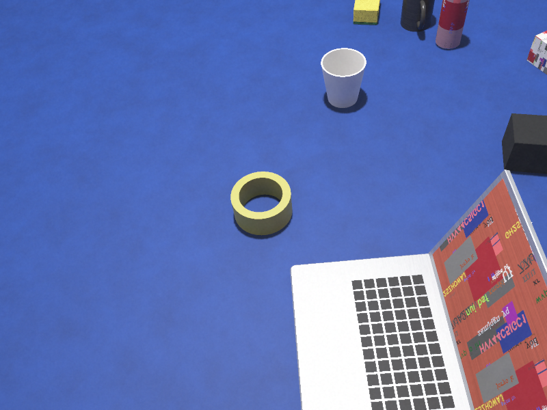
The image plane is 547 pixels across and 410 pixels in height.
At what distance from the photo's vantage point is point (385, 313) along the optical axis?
0.823 meters

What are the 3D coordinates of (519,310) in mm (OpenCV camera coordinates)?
(300, 129, 663)

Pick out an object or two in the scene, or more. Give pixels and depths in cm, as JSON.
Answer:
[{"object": "mug", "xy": [416, 14], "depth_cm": 121.8}, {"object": "cup", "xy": [343, 85], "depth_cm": 106.2}, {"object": "laptop", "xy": [431, 320], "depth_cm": 81.1}]

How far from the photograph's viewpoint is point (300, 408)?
762mm

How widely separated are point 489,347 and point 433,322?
0.362 ft

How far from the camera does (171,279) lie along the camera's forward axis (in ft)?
2.973

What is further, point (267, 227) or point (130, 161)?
point (130, 161)

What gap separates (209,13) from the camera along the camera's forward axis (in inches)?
53.83

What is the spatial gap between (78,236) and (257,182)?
0.336 meters

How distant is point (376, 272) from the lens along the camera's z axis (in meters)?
0.868

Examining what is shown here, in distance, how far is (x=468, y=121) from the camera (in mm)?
1067

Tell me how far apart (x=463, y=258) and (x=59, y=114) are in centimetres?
88.1

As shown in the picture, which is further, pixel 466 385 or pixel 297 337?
pixel 297 337

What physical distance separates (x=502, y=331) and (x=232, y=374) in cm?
37.8

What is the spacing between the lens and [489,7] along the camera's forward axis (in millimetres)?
1285

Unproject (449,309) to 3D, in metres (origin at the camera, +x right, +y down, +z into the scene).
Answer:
(0.260, 0.154, 0.805)

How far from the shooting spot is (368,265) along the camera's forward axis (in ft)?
2.878
